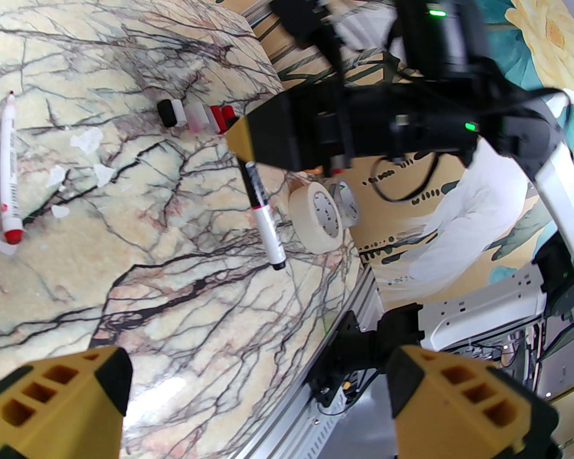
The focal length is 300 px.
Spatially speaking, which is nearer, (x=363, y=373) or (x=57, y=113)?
(x=57, y=113)

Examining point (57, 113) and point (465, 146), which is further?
point (57, 113)

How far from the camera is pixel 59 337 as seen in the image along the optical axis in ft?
0.52

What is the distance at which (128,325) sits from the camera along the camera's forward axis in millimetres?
206

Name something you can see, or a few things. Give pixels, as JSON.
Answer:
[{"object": "red-tipped pen", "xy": [8, 165]}, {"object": "white-barrelled pen", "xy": [264, 224]}]

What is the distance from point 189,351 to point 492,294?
0.36 m

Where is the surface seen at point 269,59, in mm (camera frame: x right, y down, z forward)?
(22, -420, 702)

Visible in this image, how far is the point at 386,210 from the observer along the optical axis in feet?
2.15

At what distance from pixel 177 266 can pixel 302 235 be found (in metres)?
0.23

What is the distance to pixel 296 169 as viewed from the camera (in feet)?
0.68

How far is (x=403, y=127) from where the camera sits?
178 mm

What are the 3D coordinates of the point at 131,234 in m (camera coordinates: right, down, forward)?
(-0.110, 0.012, 0.237)

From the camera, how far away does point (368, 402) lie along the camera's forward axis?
0.47 meters

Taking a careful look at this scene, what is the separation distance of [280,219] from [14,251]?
13.58 inches

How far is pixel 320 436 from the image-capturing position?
32.9 centimetres

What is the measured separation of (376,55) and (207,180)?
527mm

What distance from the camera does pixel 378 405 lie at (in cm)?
50.5

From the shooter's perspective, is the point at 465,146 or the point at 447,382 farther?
the point at 465,146
